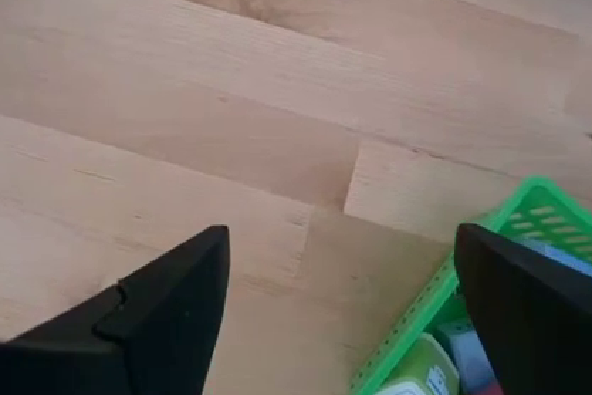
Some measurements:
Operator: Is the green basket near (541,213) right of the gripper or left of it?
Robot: Confirmed: right.
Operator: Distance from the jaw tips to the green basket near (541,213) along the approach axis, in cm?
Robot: 10.5 cm more.
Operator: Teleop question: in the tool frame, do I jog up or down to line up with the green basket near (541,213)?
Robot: It's down in the gripper's frame.
